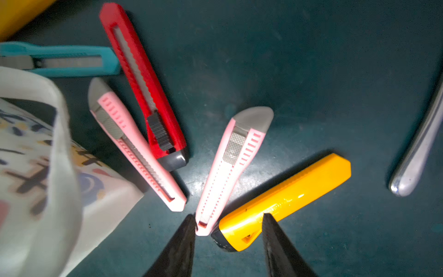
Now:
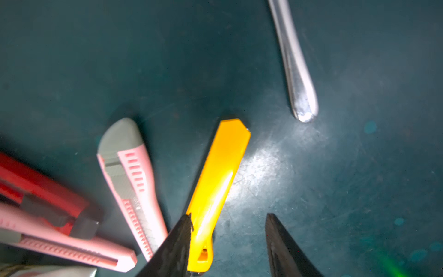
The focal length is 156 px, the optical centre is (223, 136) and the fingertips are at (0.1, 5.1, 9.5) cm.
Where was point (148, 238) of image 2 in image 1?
[213, 198]
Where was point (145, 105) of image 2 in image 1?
[284, 106]
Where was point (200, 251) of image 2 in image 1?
[247, 234]
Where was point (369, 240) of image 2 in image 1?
out of view
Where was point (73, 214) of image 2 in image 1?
[176, 147]
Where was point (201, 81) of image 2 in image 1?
[338, 117]
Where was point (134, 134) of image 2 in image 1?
[269, 123]
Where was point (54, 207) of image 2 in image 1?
[169, 133]
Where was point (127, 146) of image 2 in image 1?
[260, 129]
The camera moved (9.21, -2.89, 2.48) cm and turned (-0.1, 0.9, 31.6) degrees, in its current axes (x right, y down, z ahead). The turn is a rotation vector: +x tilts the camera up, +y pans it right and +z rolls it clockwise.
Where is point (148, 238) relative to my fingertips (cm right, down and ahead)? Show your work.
In image 1: (213, 198)
Lens distortion: small
With the camera's turn undone = (213, 198) rotated by (0.1, -0.9, -31.6) degrees = (245, 194)
Shift in x = 245 − 148 = 97 px
Pixels from centre = 245 − 223 = 22 px
Depth = (focal length × move right − pixels from centre × move ahead) ÷ shift = (156 × 9.21 − 22 × 2.48) ÷ 97 = (1436.76 − 54.56) ÷ 97 = 1382.2 ÷ 97 = 14.2 cm
Right of the camera ≈ -6.9 cm
Down from the camera ≈ 8.6 cm
From the fingertips = (right, down, depth) − fingertips = (-6.9, 8.6, 14.2) − (0.1, 5.1, 9.5) = (-7.0, 3.5, 4.7) cm
Would the fingertips close on that exact spot? no
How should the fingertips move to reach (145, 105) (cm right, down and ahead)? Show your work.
In image 1: (284, 106)
Lens distortion: small
With the camera's turn undone = (284, 106) rotated by (0.1, -0.9, -31.6) degrees = (257, 79)
Shift in x = 257 − 145 = 112 px
Pixels from centre = 257 − 223 = 34 px
Depth = (focal length × move right − pixels from centre × move ahead) ÷ shift = (156 × 9.21 − 34 × 2.48) ÷ 112 = (1436.76 − 84.32) ÷ 112 = 1352.44 ÷ 112 = 12.1 cm
Right of the camera ≈ -6.1 cm
Down from the camera ≈ -2.2 cm
From the fingertips = (right, down, depth) − fingertips = (-6.1, -2.2, 12.1) − (0.1, 5.1, 9.5) = (-6.2, -7.3, 2.6) cm
Would the fingertips close on that exact spot? no
